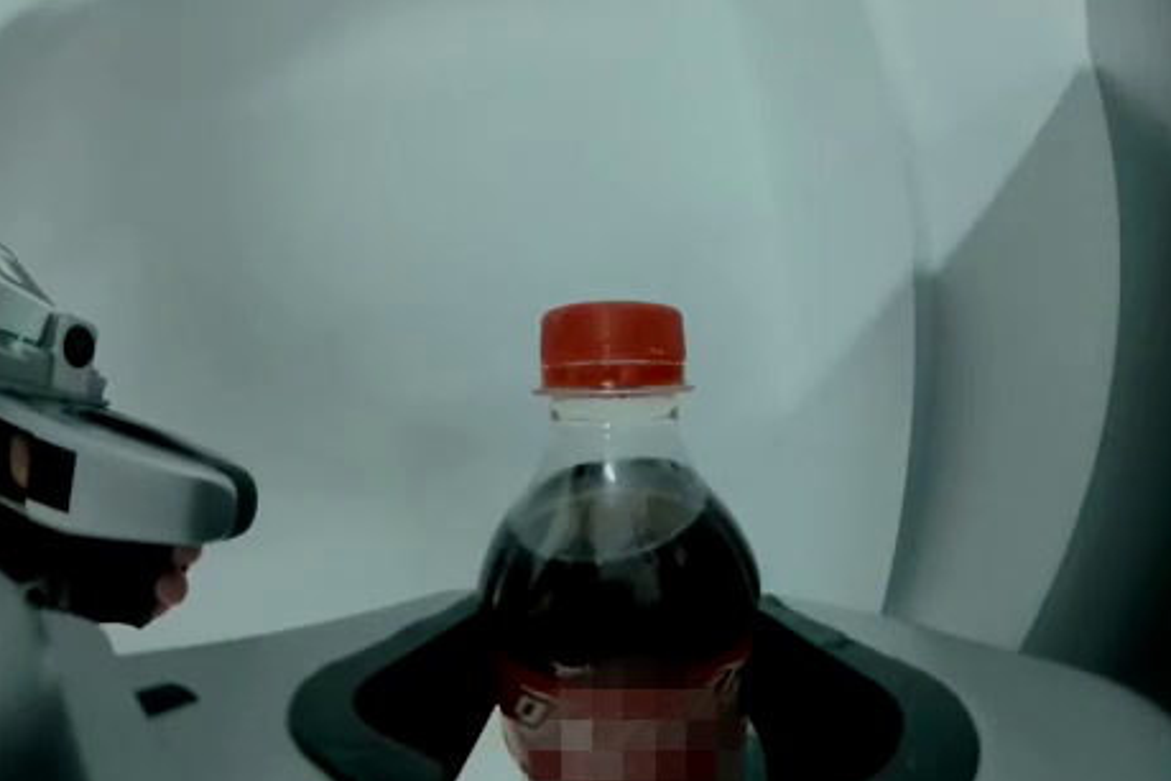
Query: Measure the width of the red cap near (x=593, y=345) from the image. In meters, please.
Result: 0.016 meters
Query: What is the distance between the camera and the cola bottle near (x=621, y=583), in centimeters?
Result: 5.9 centimeters
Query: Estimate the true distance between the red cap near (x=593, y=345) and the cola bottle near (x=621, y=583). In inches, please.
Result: 1.6 inches
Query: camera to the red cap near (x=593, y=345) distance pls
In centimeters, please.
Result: 6.6 centimeters
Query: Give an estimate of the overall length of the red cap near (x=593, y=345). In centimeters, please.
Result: 2.7 centimeters
